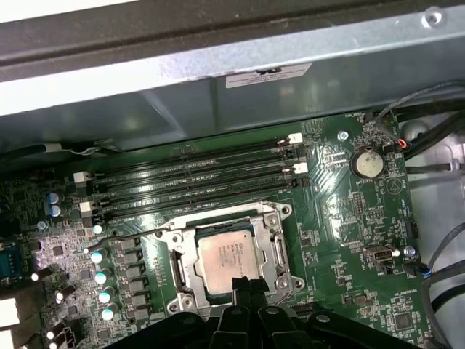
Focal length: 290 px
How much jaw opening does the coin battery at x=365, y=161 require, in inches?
0.9 inches
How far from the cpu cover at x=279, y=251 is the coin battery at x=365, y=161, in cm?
9.1 centimeters
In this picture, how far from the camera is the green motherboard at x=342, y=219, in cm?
21.7 centimeters
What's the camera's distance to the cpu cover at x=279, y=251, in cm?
20.8 centimeters
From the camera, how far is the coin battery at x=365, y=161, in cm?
21.1 centimeters
